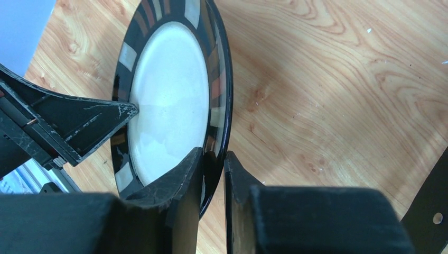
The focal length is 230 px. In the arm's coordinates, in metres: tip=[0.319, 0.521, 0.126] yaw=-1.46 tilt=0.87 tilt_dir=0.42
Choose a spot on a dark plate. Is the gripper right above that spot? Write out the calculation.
Dark plate: pixel (151, 16)
Going straight down, the gripper lands at: (212, 153)
Offset right in the image ≈ -0.084 m
Offset up in the image ≈ 0.119 m
Image right, in the arm's axes = (cos(yaw), sin(yaw)) = (cos(-1.46), sin(-1.46)) = (0.111, -0.994)
Image up, in the arm's axes = (-sin(yaw), cos(yaw)) = (0.994, 0.111)
Move = offset right · image right + offset up · image up = -0.084 · (0.111, -0.994) + 0.119 · (0.994, 0.111) = (0.109, 0.097) m
Goal = tip + move = (0.319, 0.521) + (0.109, 0.097) = (0.428, 0.618) m
Distance to move = √(0.109² + 0.097²) = 0.146 m
Lined up (within 0.02 m)? 0.146 ≥ 0.02, so no
